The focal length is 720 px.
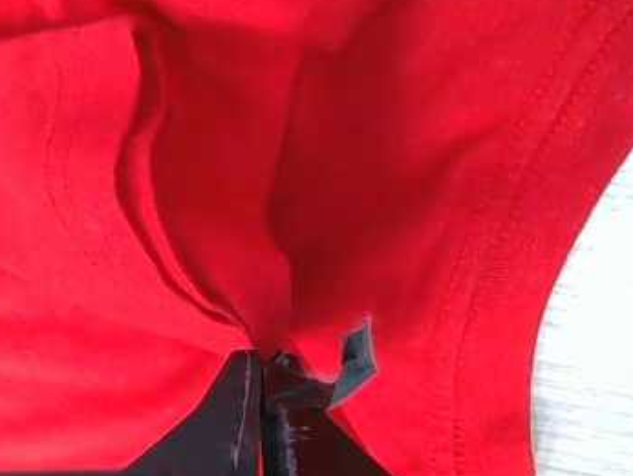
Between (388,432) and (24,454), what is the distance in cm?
13.0

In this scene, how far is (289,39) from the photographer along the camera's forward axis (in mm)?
167

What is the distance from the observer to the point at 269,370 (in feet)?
0.418

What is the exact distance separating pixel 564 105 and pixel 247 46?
73 millimetres

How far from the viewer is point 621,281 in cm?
17.8

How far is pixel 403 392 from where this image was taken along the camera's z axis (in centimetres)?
19.2

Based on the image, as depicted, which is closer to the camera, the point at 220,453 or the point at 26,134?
the point at 220,453

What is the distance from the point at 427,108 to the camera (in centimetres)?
17.0

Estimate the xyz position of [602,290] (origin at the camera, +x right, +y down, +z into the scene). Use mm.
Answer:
(70, 13, 180)

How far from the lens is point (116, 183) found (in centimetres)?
16.8

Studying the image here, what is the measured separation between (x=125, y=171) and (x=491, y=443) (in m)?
0.120

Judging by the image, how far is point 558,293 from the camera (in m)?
0.182

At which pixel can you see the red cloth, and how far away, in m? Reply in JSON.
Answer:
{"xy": [236, 116], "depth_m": 0.176}

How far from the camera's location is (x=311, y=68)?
17.2cm

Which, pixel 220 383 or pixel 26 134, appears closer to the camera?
pixel 220 383

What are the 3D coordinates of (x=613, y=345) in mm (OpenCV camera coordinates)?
(76, 27, 185)

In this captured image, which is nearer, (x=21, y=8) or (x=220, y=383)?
(x=220, y=383)
